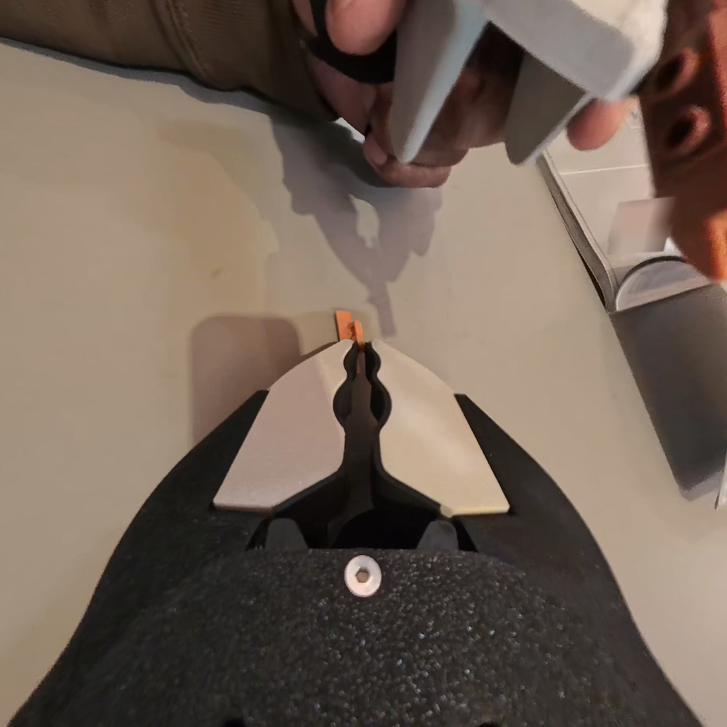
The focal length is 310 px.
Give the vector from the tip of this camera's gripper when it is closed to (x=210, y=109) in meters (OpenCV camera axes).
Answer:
(-0.083, -0.131, 0.023)

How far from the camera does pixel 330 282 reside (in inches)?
6.30

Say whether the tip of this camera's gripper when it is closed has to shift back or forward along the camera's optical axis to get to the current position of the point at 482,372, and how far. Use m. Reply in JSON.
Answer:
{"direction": "forward", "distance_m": 0.024}

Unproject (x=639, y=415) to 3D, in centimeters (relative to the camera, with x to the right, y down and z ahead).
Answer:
(16.8, 3.2, 18.5)

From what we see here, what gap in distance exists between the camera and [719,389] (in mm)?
206

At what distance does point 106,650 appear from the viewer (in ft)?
0.146

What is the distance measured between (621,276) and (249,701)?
0.259m

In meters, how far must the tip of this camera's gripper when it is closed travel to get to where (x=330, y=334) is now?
0.019

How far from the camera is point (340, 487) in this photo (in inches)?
2.81

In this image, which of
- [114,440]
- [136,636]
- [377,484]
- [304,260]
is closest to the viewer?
[136,636]

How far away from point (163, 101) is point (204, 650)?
0.230 meters

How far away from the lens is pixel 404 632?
0.144 ft

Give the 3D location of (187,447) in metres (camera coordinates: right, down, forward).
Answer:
(-0.074, 0.035, 0.127)

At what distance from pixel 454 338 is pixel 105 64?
9.27 inches

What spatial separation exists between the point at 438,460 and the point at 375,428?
6.6cm

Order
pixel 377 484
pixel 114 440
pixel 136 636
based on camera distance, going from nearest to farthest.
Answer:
pixel 136 636 → pixel 377 484 → pixel 114 440

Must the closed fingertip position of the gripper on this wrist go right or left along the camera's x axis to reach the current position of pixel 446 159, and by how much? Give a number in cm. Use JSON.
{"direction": "right", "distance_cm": 3.8}

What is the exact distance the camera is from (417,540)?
137 millimetres

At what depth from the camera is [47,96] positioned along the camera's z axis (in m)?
0.148

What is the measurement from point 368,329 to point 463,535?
11.2 centimetres

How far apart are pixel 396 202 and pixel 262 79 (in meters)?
0.092

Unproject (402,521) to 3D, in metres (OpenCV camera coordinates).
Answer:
(0.009, 0.038, 0.073)

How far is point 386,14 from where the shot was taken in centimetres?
7.0

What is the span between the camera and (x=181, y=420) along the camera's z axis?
12.9 cm

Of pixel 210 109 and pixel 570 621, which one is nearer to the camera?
pixel 570 621

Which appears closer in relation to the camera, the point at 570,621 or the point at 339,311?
the point at 570,621

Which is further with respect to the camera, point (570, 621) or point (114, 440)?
point (114, 440)
